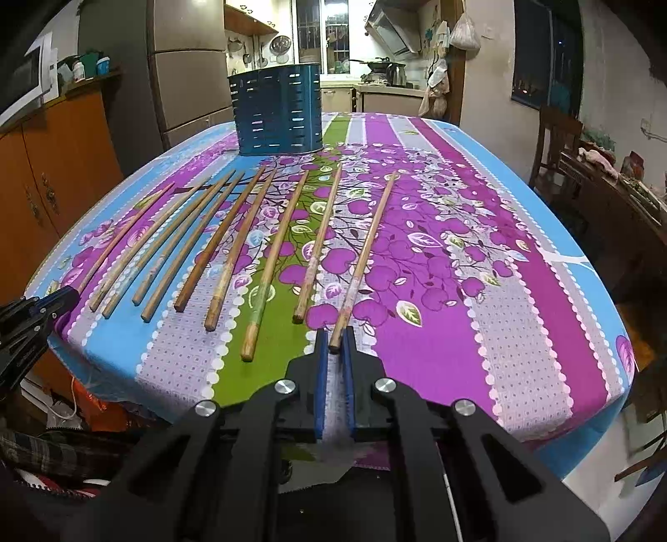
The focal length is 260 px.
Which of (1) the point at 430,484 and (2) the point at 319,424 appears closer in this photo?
(1) the point at 430,484

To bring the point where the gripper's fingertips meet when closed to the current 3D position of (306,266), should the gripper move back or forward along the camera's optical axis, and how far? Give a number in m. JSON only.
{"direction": "forward", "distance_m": 0.047}

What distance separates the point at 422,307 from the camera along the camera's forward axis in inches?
5.85

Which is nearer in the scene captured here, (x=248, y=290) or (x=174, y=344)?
(x=174, y=344)

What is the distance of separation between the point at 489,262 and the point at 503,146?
1.700 m

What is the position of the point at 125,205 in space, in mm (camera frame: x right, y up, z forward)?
(-332, 111, 291)

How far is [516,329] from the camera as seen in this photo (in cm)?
13.1

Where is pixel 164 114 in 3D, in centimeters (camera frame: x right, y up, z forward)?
(-64.8, 61.0, 66.0)

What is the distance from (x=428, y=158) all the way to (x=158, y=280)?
37.6 centimetres

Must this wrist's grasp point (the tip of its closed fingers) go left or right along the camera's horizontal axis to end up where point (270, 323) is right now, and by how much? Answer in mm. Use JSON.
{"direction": "left", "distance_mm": 39}

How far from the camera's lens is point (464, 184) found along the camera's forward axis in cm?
27.9

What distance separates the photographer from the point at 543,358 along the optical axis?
0.113m

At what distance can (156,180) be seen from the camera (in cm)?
34.7

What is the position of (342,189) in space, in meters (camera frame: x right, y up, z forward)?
(0.008, 0.090, 0.258)

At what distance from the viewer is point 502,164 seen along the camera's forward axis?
14.24 inches

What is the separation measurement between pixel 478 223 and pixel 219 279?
0.229 m

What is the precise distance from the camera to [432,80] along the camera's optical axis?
3.748 feet

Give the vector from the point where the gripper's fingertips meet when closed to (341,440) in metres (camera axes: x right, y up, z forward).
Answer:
(0.002, -0.037, -0.033)

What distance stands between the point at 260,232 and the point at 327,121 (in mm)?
479

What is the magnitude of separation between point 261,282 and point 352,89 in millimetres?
2856

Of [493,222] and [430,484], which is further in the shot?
[493,222]

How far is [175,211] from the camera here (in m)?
0.251

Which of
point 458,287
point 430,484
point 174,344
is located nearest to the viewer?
point 430,484

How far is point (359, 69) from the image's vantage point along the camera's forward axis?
259.3 cm

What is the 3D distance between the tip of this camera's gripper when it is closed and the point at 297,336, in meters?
0.024

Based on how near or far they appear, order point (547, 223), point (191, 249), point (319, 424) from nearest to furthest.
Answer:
1. point (319, 424)
2. point (191, 249)
3. point (547, 223)

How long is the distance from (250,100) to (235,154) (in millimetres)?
109
